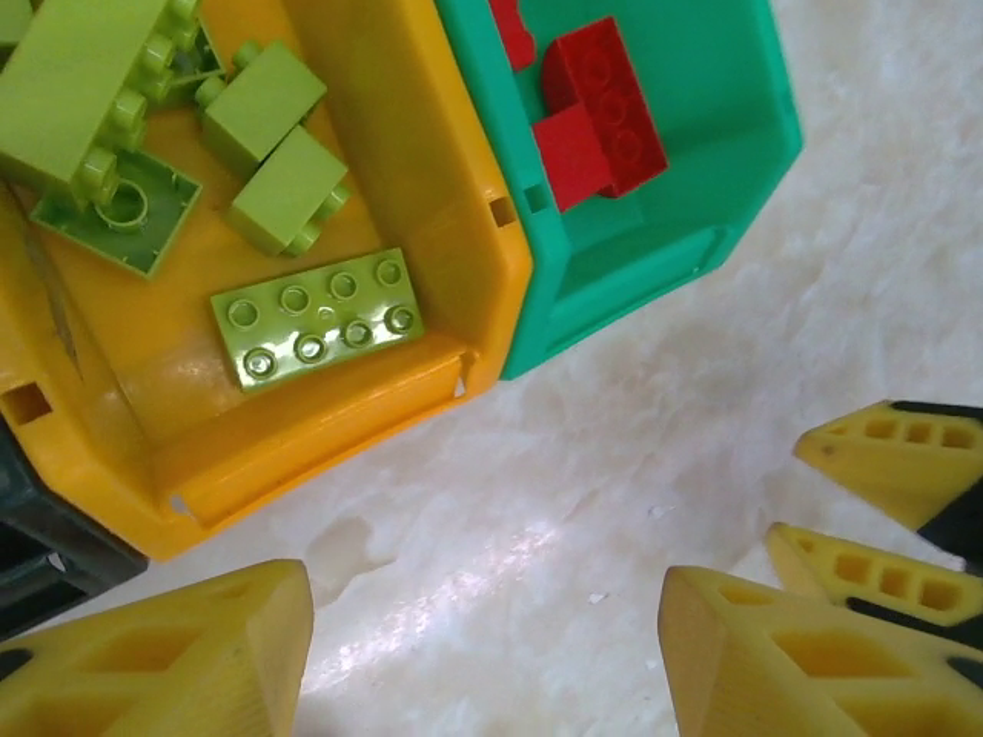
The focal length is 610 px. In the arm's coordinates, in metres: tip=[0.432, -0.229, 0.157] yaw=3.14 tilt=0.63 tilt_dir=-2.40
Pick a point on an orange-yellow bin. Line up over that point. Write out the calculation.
Orange-yellow bin: at (410, 129)
Where the gripper would land: (325, 469)
Error right in the picture ≈ 0.017 m
Error up in the picture ≈ 0.098 m
Picture right, in the arm's axes = (cos(yaw), sin(yaw)) = (cos(3.14), sin(3.14)) = (-1.000, 0.002)
Picture up, in the arm's axes = (-sin(yaw), cos(yaw)) = (-0.002, -1.000)
Move = error right × picture right + error up × picture up = 0.017 × (-1.000, 0.002) + 0.098 × (-0.002, -1.000) = (-0.017, -0.098) m
Target = tip + move = (0.432, -0.229) + (-0.017, -0.098) = (0.415, -0.327) m
Distance to move = √((-0.017)² + (-0.098)²) = 0.099 m
Lined up already (within 0.02 m)? 0.099 ≥ 0.02, so no
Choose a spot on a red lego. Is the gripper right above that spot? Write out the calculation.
Red lego: at (589, 69)
Where the gripper would land: (325, 469)
Error right in the picture ≈ 0.104 m
Error up in the picture ≈ 0.146 m
Picture right, in the arm's axes = (cos(yaw), sin(yaw)) = (cos(3.14), sin(3.14)) = (-1.000, 0.002)
Picture up, in the arm's axes = (-sin(yaw), cos(yaw)) = (-0.002, -1.000)
Move = error right × picture right + error up × picture up = 0.104 × (-1.000, 0.002) + 0.146 × (-0.002, -1.000) = (-0.104, -0.146) m
Target = tip + move = (0.432, -0.229) + (-0.104, -0.146) = (0.328, -0.375) m
Distance to move = √((-0.104)² + (-0.146)²) = 0.179 m
Lined up (within 0.02 m)? 0.179 ≥ 0.02, so no
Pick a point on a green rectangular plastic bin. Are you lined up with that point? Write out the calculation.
Green rectangular plastic bin: at (708, 62)
Where the gripper would land: (325, 469)
Error right in the picture ≈ 0.132 m
Error up in the picture ≈ 0.142 m
Picture right, in the arm's axes = (cos(yaw), sin(yaw)) = (cos(3.14), sin(3.14)) = (-1.000, 0.002)
Picture up, in the arm's axes = (-sin(yaw), cos(yaw)) = (-0.002, -1.000)
Move = error right × picture right + error up × picture up = 0.132 × (-1.000, 0.002) + 0.142 × (-0.002, -1.000) = (-0.132, -0.142) m
Target = tip + move = (0.432, -0.229) + (-0.132, -0.142) = (0.300, -0.371) m
Distance to move = √((-0.132)² + (-0.142)²) = 0.194 m
Lined up (within 0.02 m)? 0.194 ≥ 0.02, so no
